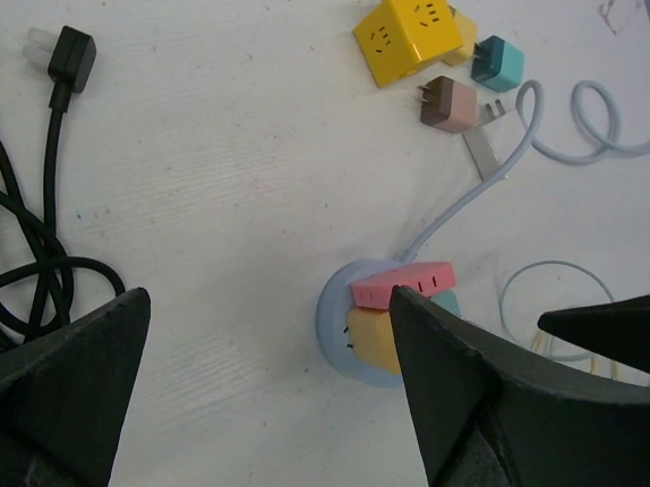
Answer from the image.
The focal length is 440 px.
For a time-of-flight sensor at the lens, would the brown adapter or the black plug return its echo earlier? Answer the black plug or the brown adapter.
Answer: the black plug
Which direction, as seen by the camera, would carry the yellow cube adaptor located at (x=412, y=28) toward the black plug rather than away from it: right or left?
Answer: left
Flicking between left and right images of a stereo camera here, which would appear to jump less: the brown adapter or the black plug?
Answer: the brown adapter
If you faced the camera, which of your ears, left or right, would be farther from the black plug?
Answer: left
